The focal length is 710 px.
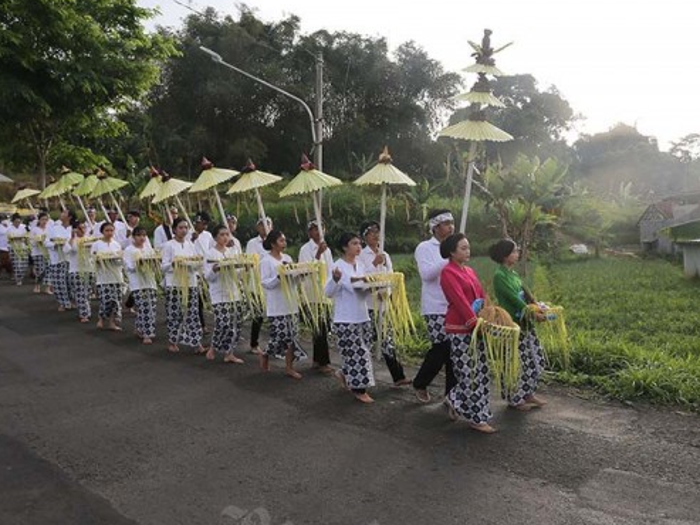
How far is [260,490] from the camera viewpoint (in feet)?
14.8

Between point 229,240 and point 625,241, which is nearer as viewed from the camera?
point 229,240

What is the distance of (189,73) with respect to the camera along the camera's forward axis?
3392 cm

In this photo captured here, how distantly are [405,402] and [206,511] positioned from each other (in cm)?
268

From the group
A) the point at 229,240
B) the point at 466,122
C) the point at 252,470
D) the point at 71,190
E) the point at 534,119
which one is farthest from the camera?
the point at 534,119

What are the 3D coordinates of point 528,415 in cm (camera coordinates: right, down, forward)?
(156, 133, 606)

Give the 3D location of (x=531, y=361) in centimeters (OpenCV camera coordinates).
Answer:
(161, 87, 618)

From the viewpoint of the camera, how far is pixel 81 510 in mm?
4279

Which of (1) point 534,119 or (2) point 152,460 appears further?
(1) point 534,119

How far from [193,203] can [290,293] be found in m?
21.1

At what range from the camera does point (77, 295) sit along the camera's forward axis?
11201 mm

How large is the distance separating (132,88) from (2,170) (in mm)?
31198

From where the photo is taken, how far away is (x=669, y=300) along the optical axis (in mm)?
11671

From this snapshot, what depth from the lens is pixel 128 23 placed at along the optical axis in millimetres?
18198

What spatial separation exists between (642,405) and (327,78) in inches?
1176

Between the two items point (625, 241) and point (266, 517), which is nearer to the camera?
point (266, 517)

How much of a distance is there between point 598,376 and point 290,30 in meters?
31.1

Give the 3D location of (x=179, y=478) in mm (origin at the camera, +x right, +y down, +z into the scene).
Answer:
(-1130, 1441, 4737)

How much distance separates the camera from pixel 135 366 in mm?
8092

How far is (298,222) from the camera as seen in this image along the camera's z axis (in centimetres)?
2285

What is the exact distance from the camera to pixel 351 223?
2269 cm

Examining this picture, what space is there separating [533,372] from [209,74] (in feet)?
99.3

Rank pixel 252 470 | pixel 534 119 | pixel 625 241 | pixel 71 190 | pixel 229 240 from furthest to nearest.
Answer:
pixel 534 119 > pixel 625 241 > pixel 71 190 > pixel 229 240 > pixel 252 470
